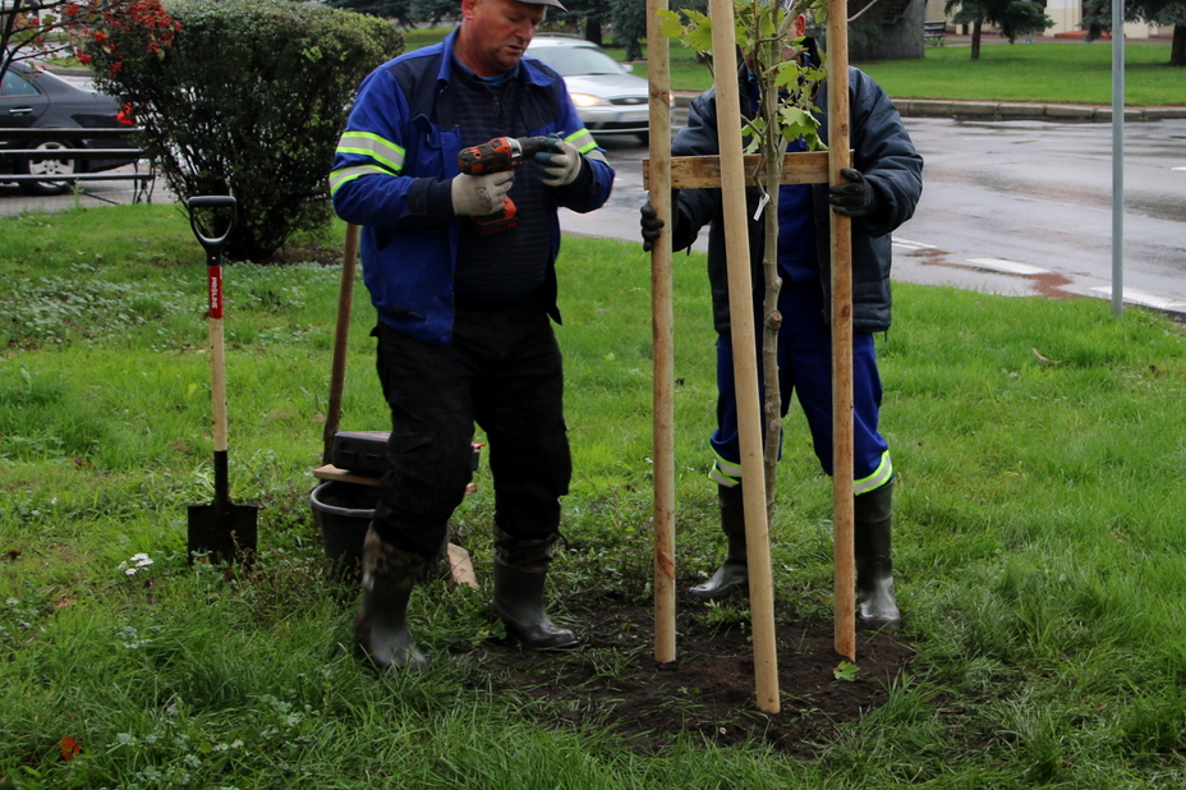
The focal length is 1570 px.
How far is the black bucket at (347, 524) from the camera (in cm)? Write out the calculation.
Endpoints: (343, 482), (343, 580)
Real size ≈ 29.1 cm
Size in the image = 580 - 482 = 98 px
Distance = focal length × real size / size in the image = 1570 × 29.1 / 98 = 466.2 cm
